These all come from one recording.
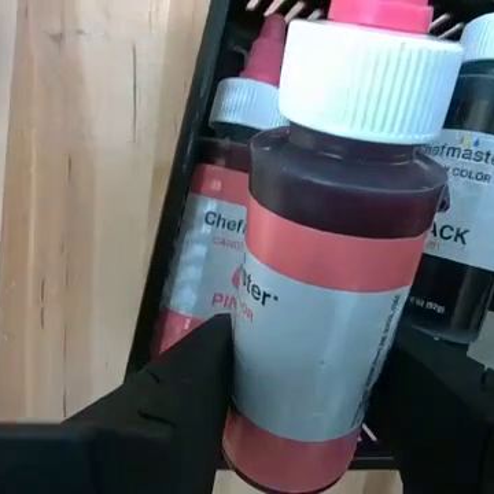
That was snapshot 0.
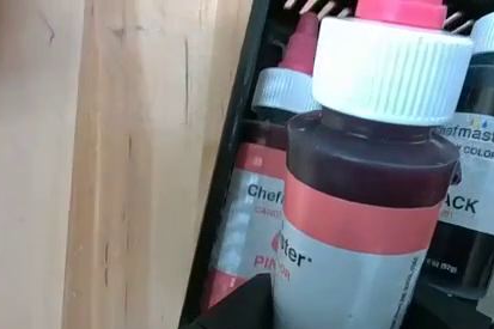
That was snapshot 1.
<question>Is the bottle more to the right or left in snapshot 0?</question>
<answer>right</answer>
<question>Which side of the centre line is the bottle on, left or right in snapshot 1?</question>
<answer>right</answer>
